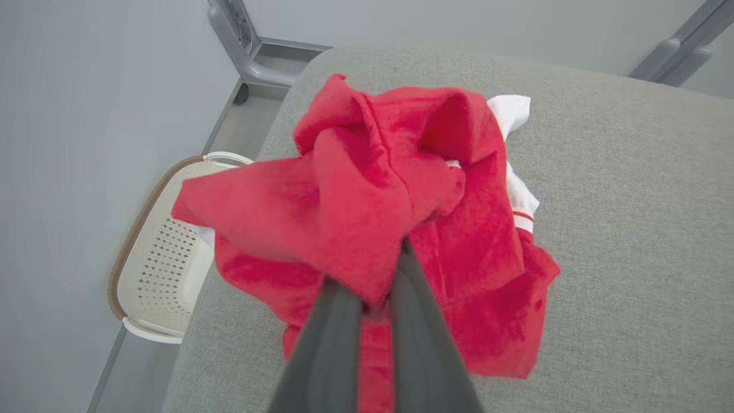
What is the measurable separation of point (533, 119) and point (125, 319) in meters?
0.60

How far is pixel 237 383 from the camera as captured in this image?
206mm

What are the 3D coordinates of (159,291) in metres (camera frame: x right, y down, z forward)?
(-0.386, 0.174, 0.508)

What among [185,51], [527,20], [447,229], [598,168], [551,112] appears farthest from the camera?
[527,20]

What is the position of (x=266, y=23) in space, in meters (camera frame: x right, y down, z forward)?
(-0.262, -0.457, 0.723)

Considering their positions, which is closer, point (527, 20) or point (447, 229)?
point (447, 229)

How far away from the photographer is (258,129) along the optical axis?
0.74 meters

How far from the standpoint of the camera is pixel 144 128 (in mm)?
457

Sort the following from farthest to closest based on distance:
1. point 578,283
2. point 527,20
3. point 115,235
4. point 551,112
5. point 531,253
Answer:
point 527,20, point 115,235, point 551,112, point 578,283, point 531,253

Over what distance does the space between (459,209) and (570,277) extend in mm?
127

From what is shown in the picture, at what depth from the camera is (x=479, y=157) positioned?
0.17 metres

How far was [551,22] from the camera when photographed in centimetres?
55.7

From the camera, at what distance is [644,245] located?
219 mm

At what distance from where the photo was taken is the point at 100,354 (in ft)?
1.44

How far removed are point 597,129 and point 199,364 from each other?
0.42 metres

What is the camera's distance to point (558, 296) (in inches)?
8.16

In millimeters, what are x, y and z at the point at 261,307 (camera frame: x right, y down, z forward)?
(-85, 89, 225)

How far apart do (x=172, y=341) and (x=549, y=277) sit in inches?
18.76

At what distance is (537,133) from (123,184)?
584 mm

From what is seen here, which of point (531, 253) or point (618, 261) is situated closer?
point (531, 253)

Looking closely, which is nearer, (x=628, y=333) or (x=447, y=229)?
(x=447, y=229)

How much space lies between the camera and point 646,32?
0.52m

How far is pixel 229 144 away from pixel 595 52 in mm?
880
